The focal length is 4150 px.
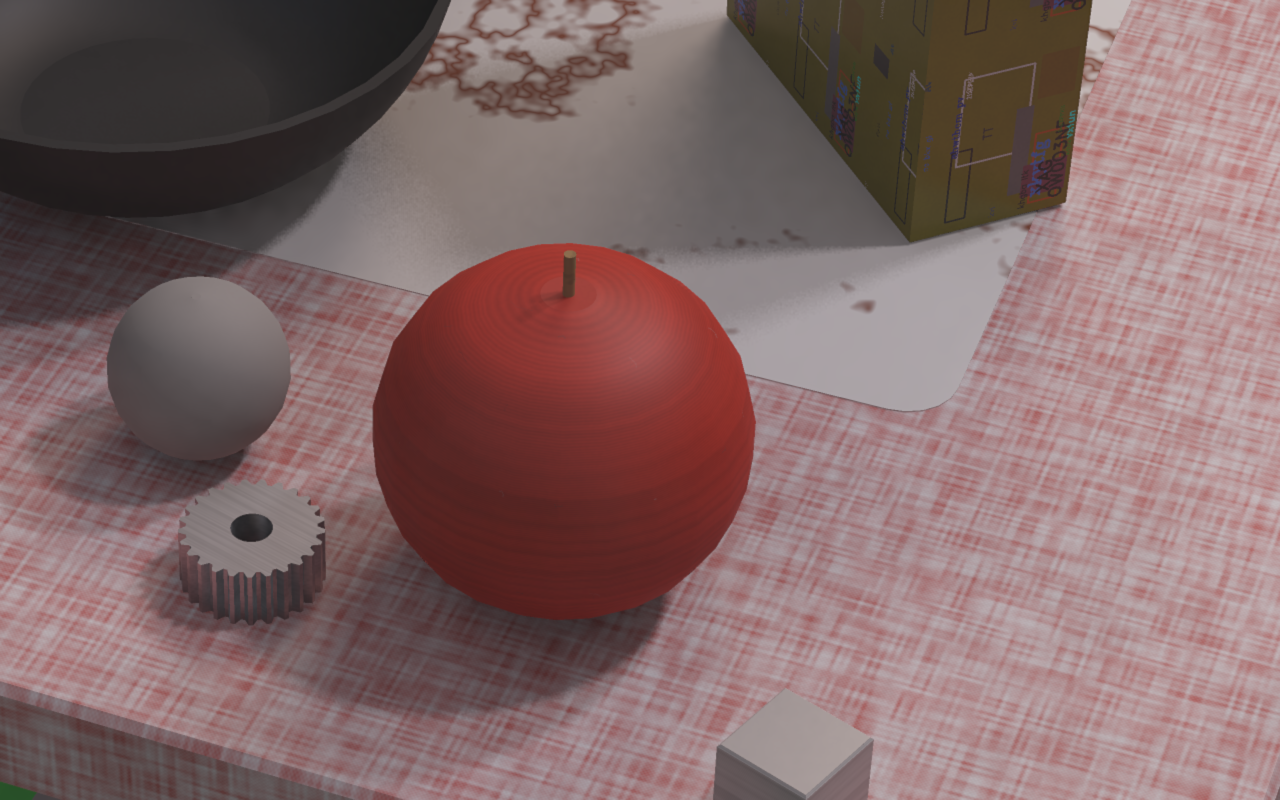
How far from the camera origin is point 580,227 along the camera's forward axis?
0.976 m

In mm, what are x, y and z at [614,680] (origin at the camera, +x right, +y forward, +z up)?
(-5, 859, -58)

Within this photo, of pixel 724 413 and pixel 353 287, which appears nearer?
pixel 724 413

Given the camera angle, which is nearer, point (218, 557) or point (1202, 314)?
point (218, 557)

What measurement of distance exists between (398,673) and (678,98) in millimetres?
213

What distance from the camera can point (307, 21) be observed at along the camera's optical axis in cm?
101.7

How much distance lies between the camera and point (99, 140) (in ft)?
3.240

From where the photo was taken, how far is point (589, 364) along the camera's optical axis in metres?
0.828

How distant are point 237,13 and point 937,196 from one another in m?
0.184

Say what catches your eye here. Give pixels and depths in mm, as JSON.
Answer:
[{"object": "ball", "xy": [198, 368], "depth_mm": 880}]

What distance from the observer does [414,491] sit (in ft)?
2.754

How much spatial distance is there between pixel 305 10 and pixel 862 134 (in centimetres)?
14.3

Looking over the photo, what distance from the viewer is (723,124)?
39.73 inches

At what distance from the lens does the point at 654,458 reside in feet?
2.718

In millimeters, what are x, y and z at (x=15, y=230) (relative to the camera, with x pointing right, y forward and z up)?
(-146, 967, 40)

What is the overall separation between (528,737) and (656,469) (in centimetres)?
6.3

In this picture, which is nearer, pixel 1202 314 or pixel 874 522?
pixel 874 522

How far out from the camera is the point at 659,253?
96.9 cm
